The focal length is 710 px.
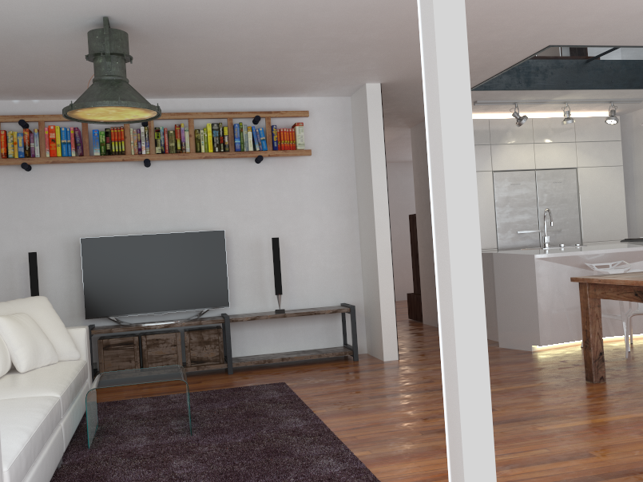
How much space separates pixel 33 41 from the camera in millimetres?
4623

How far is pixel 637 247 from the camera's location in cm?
647

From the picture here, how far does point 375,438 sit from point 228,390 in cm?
184

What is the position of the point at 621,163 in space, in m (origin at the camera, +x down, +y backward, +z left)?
(-0.95, -8.63, -3.71)

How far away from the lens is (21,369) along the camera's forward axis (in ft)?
14.2

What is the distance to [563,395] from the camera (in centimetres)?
455

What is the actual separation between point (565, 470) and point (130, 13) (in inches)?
134

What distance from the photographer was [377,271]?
6372 mm

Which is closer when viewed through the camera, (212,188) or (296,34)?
(296,34)

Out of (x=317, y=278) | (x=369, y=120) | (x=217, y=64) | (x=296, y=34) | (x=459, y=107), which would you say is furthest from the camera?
(x=317, y=278)

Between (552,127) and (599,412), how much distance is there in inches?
201

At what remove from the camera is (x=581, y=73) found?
23.5 feet

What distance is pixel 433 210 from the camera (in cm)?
185

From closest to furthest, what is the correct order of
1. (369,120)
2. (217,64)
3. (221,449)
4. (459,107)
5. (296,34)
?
(459,107) → (221,449) → (296,34) → (217,64) → (369,120)

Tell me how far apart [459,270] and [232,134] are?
4.98 metres

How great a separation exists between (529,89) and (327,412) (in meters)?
4.15

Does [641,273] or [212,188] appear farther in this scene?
[212,188]

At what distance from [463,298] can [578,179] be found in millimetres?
7329

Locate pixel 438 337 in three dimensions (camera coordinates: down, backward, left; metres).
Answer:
(1.05, -7.67, -1.27)

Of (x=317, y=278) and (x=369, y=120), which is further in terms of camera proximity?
(x=317, y=278)

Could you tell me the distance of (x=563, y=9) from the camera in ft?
15.0

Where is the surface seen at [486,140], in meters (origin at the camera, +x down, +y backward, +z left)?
(-1.17, -8.24, -1.93)

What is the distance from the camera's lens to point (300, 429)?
4075mm
